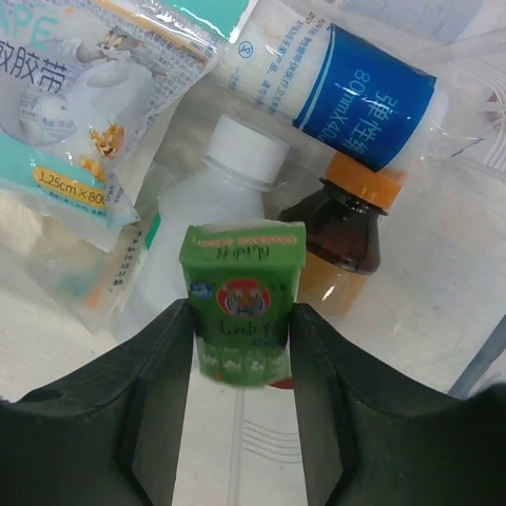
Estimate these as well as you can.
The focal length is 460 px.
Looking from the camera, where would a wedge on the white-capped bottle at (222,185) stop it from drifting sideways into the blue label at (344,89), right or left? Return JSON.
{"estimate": "right"}

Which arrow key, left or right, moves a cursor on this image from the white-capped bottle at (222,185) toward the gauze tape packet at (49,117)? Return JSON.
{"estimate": "left"}

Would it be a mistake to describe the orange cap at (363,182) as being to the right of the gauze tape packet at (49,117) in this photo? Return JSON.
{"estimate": "no"}

